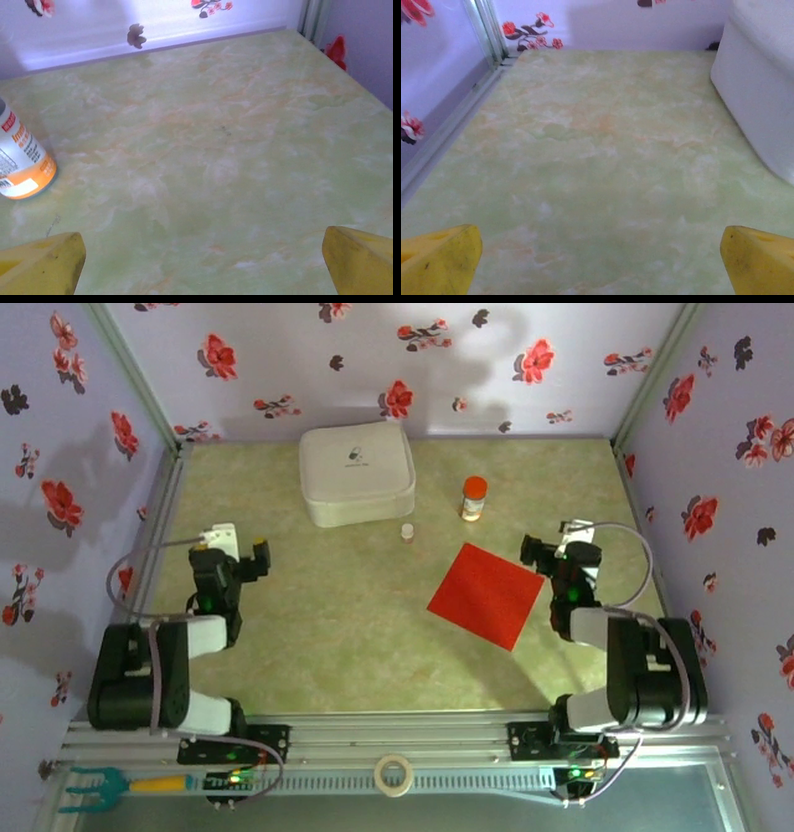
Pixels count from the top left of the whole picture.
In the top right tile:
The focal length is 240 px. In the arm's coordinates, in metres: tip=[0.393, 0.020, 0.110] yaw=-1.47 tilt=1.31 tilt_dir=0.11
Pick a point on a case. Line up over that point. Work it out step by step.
Case: at (764, 91)
Going straight down, the gripper lands at: (606, 293)
Error right in the picture ≈ 0.147 m
Error up in the picture ≈ 0.147 m
Picture right, in the arm's axes = (cos(yaw), sin(yaw)) = (cos(-1.47), sin(-1.47)) = (0.101, -0.995)
Picture up, in the arm's axes = (-sin(yaw), cos(yaw)) = (0.995, 0.101)
Move = error right × picture right + error up × picture up = 0.147 × (0.101, -0.995) + 0.147 × (0.995, 0.101) = (0.161, -0.131) m
Target = tip + move = (0.393, 0.020) + (0.161, -0.131) = (0.554, -0.111) m
Distance to move = √(0.161² + (-0.131)²) = 0.208 m
Lined up already (within 0.02 m)? 0.208 ≥ 0.02, so no
